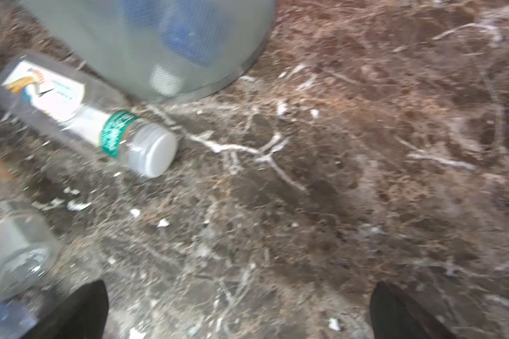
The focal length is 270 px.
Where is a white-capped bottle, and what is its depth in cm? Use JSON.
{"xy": [64, 102], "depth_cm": 22.1}
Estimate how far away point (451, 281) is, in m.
0.193
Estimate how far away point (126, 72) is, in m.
0.235
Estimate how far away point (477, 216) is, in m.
0.206
